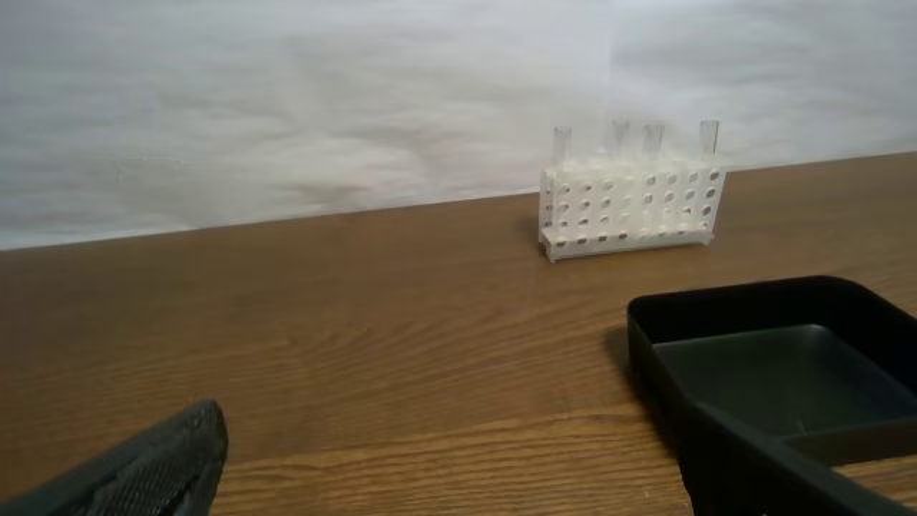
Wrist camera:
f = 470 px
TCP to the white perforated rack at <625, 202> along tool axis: 38 cm
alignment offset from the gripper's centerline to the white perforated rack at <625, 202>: 17 cm right, 8 cm down
